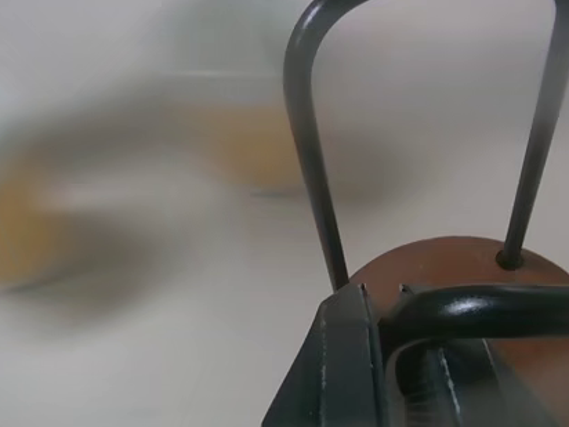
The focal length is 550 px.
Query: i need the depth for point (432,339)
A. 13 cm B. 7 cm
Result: B
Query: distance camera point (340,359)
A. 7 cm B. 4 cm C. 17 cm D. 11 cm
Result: A
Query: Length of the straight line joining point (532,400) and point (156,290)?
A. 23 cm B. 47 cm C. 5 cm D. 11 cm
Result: A
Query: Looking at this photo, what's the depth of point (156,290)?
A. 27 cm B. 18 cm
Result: A
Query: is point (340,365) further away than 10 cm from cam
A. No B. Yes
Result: A
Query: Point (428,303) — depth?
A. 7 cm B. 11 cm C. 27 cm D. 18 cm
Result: A
